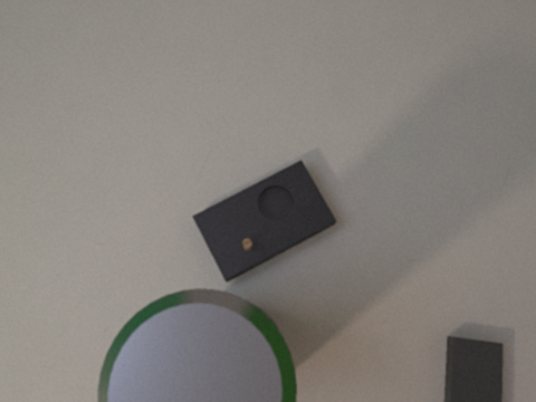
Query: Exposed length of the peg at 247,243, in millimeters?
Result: 10 mm
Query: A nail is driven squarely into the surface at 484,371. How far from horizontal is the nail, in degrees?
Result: 90°
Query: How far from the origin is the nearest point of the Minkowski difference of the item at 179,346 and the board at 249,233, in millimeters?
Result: 10 mm
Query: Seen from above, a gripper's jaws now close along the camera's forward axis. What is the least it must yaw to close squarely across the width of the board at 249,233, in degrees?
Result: 28°
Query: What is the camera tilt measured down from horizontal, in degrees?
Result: 77°
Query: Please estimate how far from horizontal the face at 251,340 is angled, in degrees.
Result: 0°
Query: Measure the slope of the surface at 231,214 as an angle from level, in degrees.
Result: 0°
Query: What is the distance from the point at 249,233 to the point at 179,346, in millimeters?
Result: 132 mm
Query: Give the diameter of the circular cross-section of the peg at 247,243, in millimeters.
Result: 5 mm
